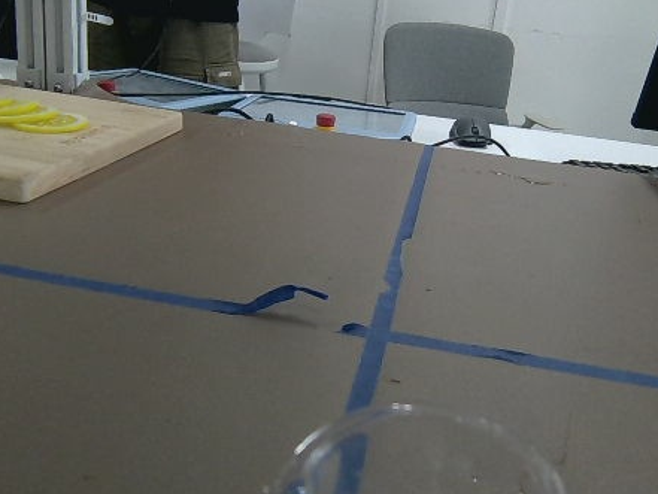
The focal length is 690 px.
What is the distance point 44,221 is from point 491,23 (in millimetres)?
2275

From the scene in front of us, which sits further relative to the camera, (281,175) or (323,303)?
(281,175)

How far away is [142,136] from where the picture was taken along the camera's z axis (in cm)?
57.3

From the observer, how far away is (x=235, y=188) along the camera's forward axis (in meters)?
0.515

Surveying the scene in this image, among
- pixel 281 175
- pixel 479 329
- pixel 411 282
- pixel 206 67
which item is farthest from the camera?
pixel 206 67

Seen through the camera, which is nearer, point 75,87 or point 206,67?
point 75,87

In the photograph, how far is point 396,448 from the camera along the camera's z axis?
256mm

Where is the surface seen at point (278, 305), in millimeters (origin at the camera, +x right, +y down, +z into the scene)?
(-26, 29, 352)

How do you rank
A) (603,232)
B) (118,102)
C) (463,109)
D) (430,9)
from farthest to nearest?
(430,9) → (463,109) → (118,102) → (603,232)

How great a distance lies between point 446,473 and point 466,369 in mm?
73

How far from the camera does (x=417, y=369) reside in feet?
1.007

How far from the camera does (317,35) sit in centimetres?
254.6

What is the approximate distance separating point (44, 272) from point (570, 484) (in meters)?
0.269

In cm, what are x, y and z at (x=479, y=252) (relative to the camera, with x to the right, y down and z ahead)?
(9.7, 0.4, 44.1)

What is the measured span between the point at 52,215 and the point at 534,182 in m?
0.395

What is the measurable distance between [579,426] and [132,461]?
0.563 feet

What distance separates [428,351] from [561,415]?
6.6 centimetres

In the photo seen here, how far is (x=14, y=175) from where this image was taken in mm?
440

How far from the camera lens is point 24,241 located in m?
0.394

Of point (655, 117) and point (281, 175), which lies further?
point (655, 117)

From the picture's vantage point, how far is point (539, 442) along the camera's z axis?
0.877 feet

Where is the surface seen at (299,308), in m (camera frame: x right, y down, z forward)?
(-0.015, 0.031, 0.351)

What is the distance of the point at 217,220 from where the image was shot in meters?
0.451
